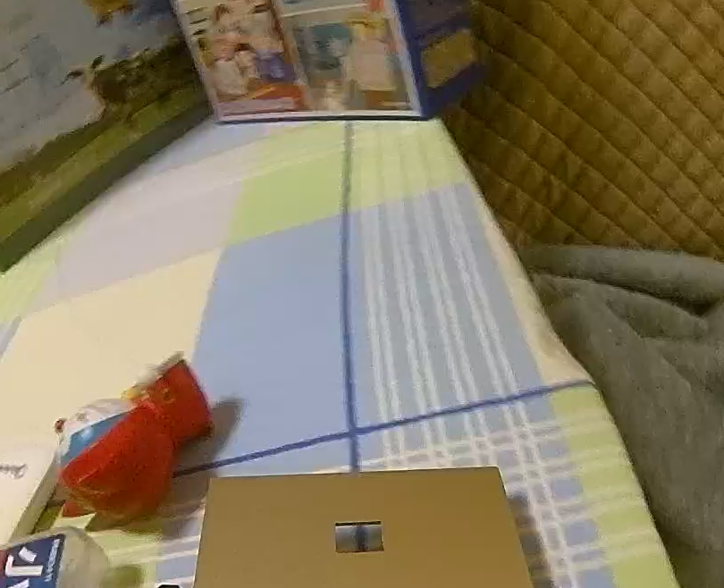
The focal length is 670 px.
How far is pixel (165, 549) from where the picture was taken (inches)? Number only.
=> 8.7
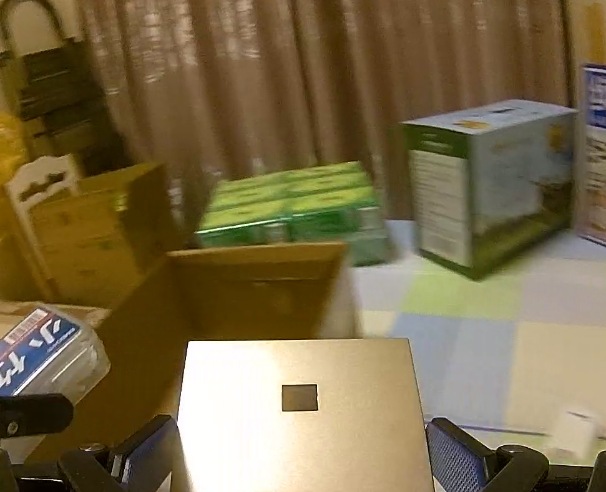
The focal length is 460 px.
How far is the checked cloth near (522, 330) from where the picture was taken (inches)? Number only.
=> 19.3
